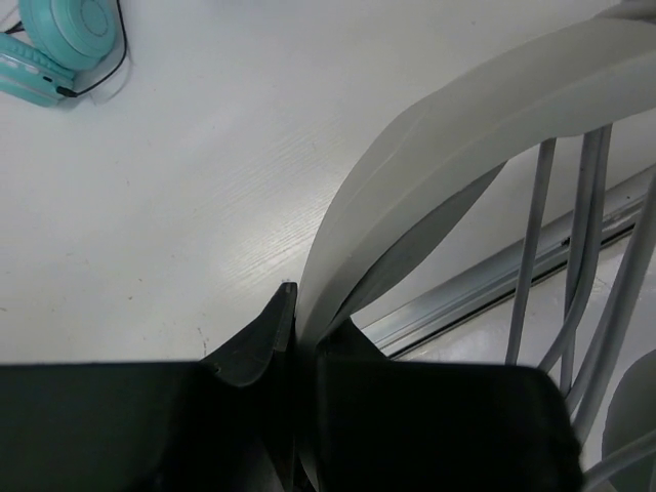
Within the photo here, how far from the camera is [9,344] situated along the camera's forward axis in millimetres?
506

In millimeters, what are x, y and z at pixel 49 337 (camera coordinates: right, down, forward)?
(-345, 109, 493)

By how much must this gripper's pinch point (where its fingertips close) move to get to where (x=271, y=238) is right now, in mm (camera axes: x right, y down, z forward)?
(-54, -29, 278)

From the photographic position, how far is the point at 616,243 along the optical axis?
0.361 meters

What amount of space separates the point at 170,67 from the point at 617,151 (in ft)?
1.473

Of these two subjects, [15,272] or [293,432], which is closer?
[293,432]

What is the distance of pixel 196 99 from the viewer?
16.85 inches

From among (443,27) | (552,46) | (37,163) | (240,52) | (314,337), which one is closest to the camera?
(552,46)

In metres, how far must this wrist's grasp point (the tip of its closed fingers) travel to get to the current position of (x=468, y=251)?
0.282

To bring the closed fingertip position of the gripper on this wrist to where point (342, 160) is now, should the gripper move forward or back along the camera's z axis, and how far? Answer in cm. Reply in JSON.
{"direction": "forward", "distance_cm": 25.6}

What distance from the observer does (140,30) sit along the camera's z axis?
0.432m

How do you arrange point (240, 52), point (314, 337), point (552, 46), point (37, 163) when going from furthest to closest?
point (37, 163) > point (240, 52) > point (314, 337) > point (552, 46)

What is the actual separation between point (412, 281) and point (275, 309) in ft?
1.005

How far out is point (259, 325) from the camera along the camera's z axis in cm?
10.2

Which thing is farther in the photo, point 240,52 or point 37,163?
point 37,163

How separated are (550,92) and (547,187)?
35.4 cm

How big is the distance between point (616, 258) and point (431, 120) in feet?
1.227

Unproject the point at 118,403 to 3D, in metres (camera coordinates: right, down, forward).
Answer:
(-0.017, 0.012, 0.032)

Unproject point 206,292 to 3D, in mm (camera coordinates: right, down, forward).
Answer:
(-135, 48, 448)

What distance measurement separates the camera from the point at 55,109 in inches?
18.14

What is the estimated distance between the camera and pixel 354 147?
402 mm

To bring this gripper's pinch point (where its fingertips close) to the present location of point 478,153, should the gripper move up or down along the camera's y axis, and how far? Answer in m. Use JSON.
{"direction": "up", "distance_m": 0.033}

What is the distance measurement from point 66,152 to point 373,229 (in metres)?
0.512

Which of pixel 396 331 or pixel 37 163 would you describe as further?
pixel 37 163

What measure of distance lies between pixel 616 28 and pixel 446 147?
0.105ft

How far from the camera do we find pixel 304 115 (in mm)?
408

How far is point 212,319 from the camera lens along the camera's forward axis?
1.475 ft
